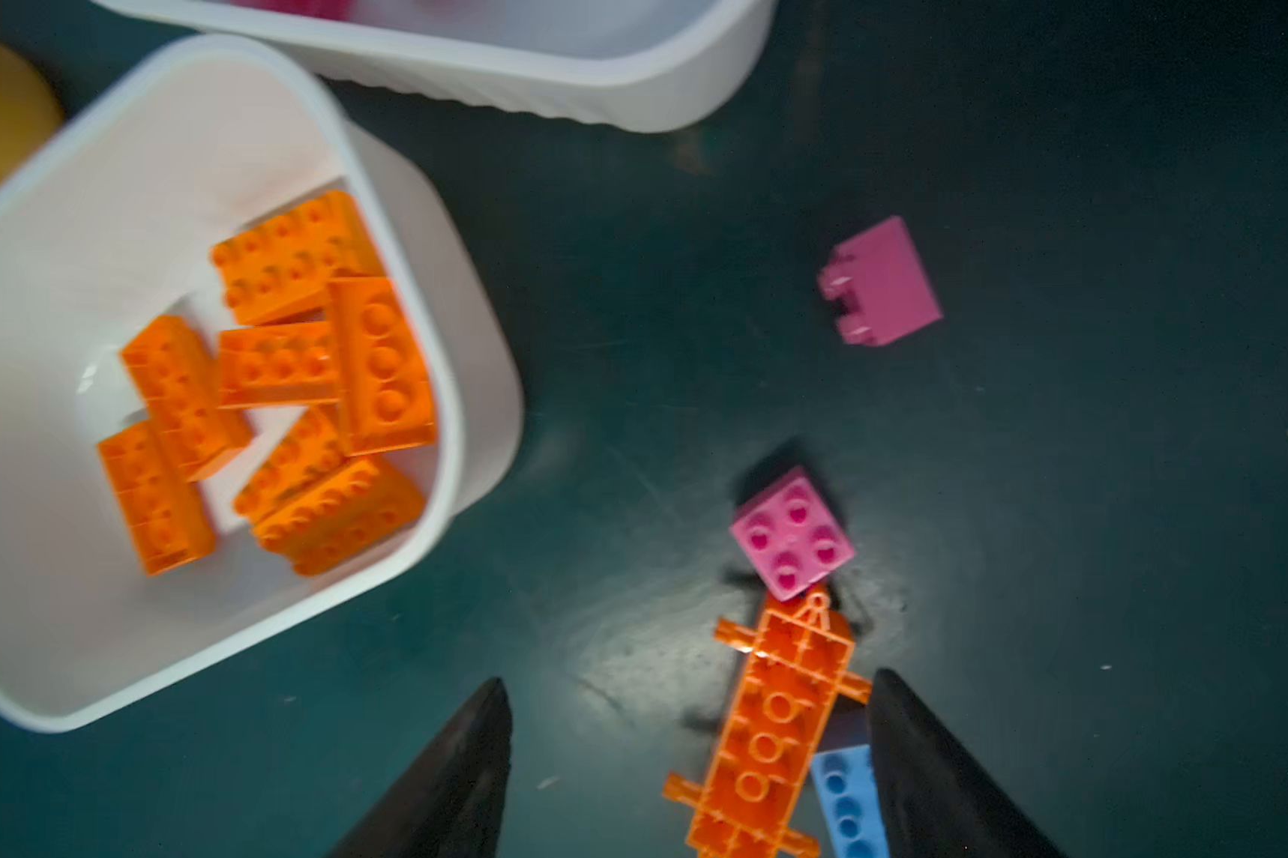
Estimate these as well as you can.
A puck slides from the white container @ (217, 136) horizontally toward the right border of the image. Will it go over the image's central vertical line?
yes

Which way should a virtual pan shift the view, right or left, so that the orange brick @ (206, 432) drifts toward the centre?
left

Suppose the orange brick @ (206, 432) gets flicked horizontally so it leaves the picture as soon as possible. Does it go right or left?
left

